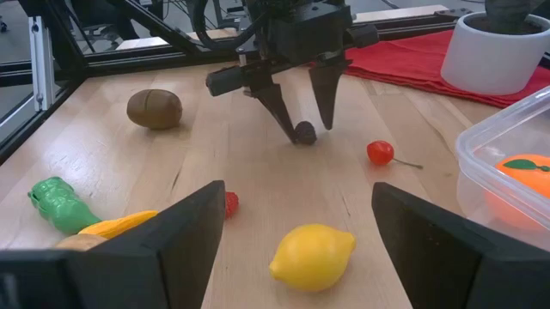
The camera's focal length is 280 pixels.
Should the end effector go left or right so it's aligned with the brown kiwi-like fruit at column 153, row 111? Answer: left
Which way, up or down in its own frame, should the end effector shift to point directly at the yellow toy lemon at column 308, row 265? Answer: down
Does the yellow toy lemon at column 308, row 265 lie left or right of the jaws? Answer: right
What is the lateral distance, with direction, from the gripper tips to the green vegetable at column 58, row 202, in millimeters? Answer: left 204 mm
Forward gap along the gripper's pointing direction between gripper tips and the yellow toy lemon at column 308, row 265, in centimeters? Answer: 4.5 cm
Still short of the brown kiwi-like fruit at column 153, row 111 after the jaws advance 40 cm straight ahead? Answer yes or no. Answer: no
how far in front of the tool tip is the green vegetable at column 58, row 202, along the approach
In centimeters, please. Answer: 12.0 cm
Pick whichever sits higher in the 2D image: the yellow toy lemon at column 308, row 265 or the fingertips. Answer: the fingertips
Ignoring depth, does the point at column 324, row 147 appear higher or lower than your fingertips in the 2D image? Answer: higher
